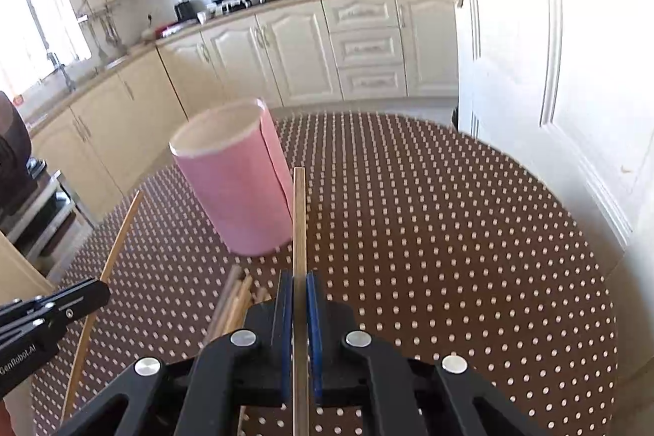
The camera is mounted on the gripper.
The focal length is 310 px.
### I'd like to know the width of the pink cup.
7.4cm.

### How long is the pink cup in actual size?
13.2cm.

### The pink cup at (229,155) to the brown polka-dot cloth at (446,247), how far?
17.7cm.

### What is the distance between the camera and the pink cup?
20.1cm.

